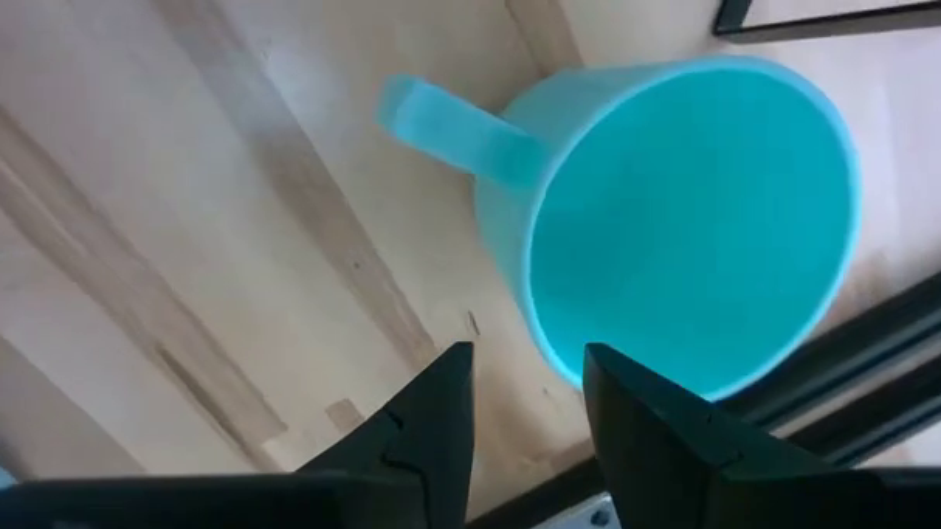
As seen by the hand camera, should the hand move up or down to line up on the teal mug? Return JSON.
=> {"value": "up"}
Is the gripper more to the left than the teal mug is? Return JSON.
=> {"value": true}
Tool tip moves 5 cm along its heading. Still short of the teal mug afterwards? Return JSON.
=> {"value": true}
